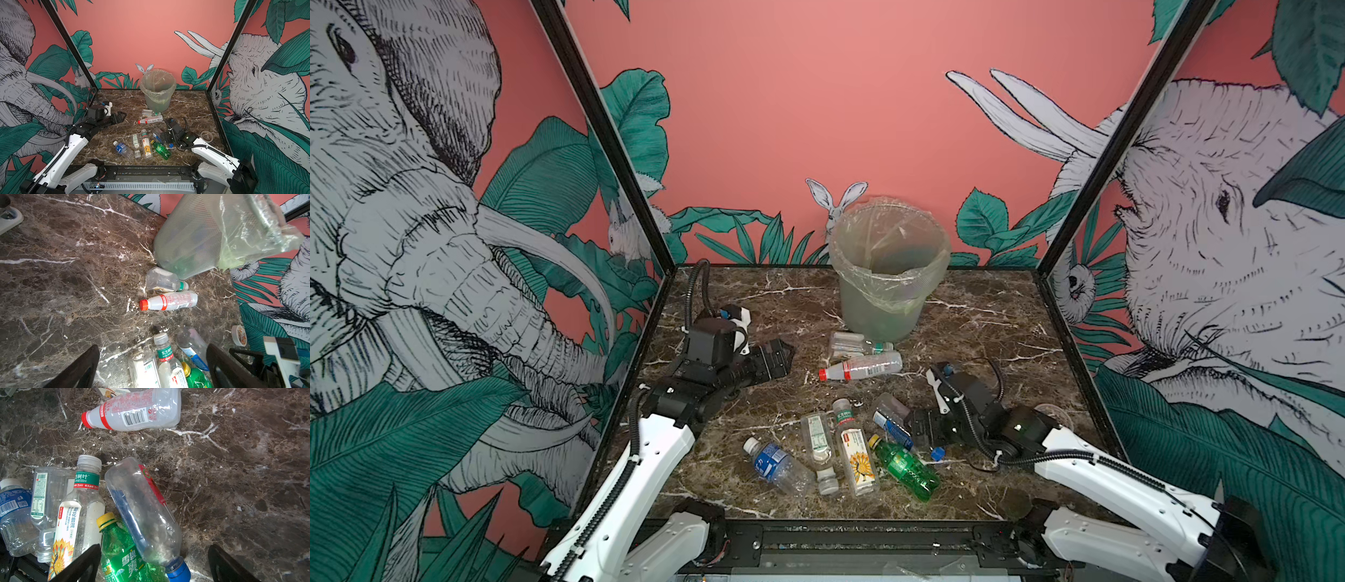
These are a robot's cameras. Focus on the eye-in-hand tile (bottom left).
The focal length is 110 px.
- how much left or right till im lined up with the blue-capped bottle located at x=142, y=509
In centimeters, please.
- Left by 1.3cm
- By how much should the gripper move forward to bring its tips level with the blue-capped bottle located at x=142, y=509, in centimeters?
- Approximately 5.2cm
